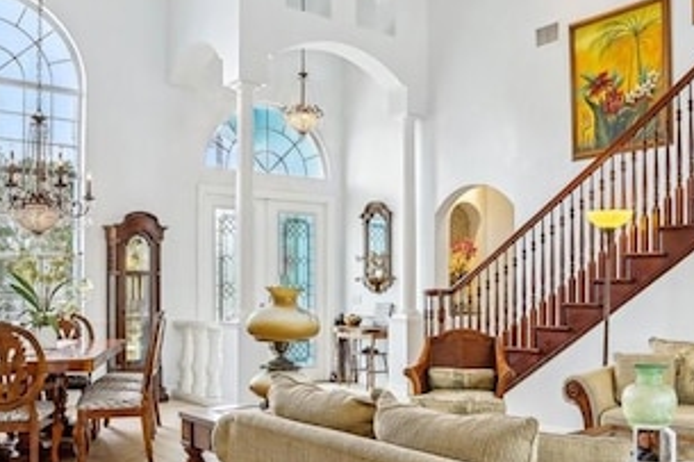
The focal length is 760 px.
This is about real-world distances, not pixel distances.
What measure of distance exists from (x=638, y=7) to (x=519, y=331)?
2871mm

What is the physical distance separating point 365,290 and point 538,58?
4.05 meters

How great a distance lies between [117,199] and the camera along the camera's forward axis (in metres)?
7.96

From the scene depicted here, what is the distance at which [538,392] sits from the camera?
6053mm

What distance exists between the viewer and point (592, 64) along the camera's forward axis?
6.74m

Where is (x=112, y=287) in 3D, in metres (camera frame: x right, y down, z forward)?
(-2.39, 0.60, 7.75)

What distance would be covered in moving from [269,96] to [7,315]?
4180 mm

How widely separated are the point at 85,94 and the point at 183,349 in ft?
9.23

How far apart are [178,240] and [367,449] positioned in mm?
6534

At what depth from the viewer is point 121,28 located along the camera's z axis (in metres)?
8.13

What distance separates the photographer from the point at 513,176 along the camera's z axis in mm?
7363

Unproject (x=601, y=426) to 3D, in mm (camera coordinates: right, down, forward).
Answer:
(1504, 1159, 4343)

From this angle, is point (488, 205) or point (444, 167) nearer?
point (444, 167)

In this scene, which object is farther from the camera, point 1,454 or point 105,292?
point 105,292

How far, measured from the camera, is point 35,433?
4495mm

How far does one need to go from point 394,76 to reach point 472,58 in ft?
2.67

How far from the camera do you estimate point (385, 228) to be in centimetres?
995

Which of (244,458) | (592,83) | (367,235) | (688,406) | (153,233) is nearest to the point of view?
(244,458)

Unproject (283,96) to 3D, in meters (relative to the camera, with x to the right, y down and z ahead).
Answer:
(-0.82, -1.72, 10.03)

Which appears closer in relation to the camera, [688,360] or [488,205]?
[688,360]

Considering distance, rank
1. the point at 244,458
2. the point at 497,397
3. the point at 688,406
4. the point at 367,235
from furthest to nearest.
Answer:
the point at 367,235, the point at 497,397, the point at 688,406, the point at 244,458

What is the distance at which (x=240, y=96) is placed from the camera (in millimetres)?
6908

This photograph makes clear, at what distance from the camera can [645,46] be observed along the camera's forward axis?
6.37 m
